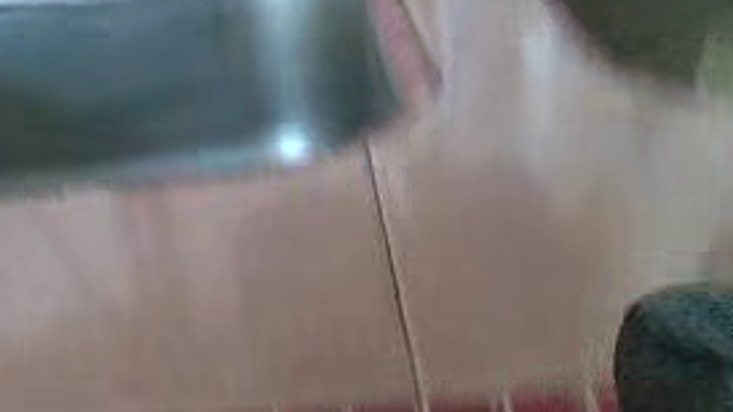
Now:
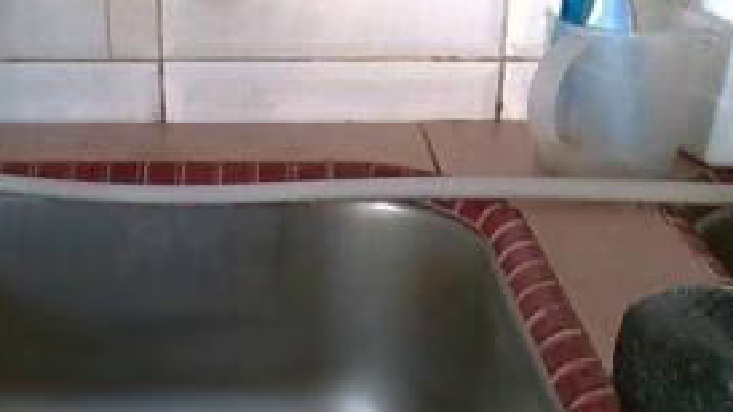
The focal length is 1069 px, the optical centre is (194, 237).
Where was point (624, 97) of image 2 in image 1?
out of view
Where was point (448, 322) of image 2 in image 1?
[342, 58]
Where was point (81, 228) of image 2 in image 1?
[59, 30]
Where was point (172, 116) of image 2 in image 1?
out of view
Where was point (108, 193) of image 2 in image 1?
out of view
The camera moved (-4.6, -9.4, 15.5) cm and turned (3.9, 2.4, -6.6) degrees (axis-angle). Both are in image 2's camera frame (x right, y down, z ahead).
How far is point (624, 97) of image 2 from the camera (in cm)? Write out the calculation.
Match in image 1: out of view, so can't triangulate
Depth ≈ 47.8 cm
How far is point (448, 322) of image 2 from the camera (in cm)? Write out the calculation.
Match in image 1: (342, 58)
Lens distortion: small
Without the rotation = (342, 58) rotated by (-3.9, -2.4, 6.6) degrees = (311, 148)
Parallax in y = 148 − 322 = -174 px
Pixels from centre = 148 − 237 = -89 px
Depth = (focal length × move down − pixels from centre × move ahead) ÷ parallax = (1069 × (-9.4) − (-89) × 15.5) ÷ (-174) = (-10048.6 − (-1379.5)) ÷ (-174) = -8669.1 ÷ (-174) = 49.8 cm
